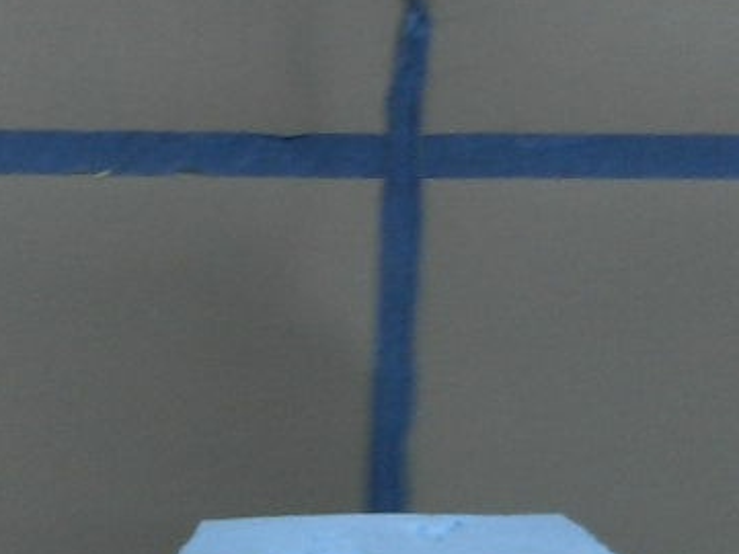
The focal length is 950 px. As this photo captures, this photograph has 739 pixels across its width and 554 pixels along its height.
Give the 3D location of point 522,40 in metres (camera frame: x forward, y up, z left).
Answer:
(0.217, 0.054, -0.034)

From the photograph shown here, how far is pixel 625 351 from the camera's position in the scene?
21.4cm

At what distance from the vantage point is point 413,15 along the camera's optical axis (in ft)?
0.704

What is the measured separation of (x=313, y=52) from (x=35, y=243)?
2.97 inches

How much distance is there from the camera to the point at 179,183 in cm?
21.2

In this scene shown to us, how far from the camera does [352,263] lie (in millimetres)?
212

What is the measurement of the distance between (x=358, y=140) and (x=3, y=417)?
100mm

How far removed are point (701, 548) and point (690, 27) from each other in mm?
116

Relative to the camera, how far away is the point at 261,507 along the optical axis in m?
0.209

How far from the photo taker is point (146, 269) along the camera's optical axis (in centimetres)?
21.1

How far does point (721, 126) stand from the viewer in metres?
0.218

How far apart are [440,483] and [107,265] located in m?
0.088

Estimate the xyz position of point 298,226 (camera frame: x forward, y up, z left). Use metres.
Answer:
(0.212, 0.011, 0.016)

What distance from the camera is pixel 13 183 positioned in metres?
0.210

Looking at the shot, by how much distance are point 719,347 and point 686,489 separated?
0.032 metres

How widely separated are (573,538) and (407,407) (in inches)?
2.90

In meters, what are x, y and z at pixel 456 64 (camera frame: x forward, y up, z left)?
(0.216, 0.048, -0.020)

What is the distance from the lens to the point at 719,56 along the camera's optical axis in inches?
8.61
